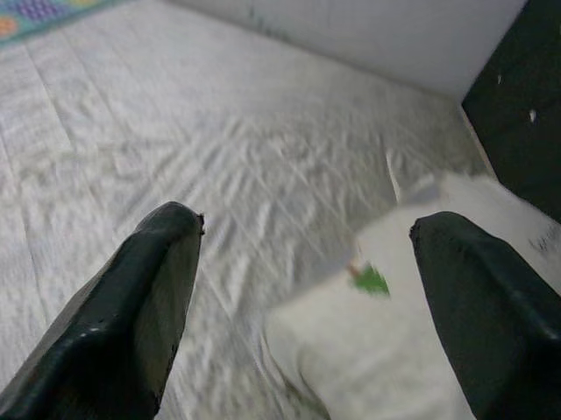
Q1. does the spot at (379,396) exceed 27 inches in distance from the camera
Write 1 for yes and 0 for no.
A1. 0

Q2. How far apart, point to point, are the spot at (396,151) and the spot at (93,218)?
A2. about 28.6 inches

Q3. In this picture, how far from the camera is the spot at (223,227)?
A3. about 23.5 inches

